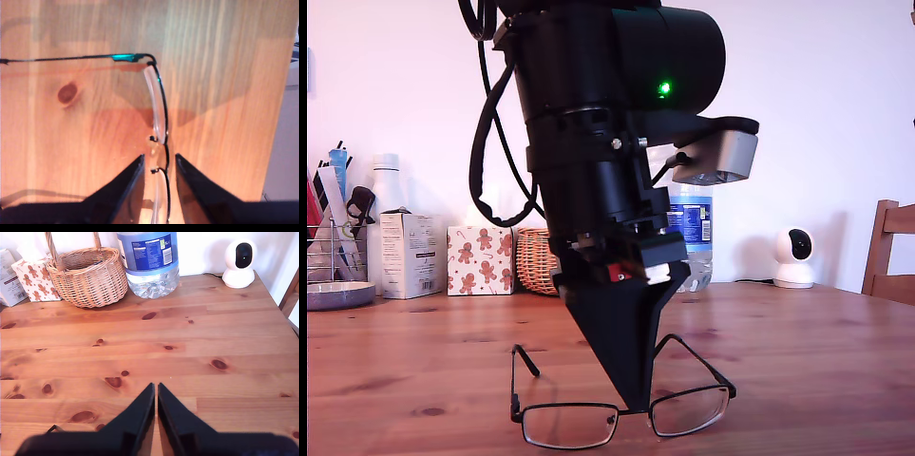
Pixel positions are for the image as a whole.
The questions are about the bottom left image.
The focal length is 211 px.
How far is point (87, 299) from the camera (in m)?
0.59
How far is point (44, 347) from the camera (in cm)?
51.6
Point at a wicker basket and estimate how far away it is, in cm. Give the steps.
Position in the image: (87, 276)
Opposite edges: (48, 271), (123, 267)
Span in the image = sqrt((123 - 48)^2 + (271 - 267)^2) = 75 px
Physical span ≈ 20.4 cm
Distance from the camera = focal length * physical span / span in the image = 211 * 20.4 / 75 = 57.4 cm
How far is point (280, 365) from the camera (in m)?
0.38
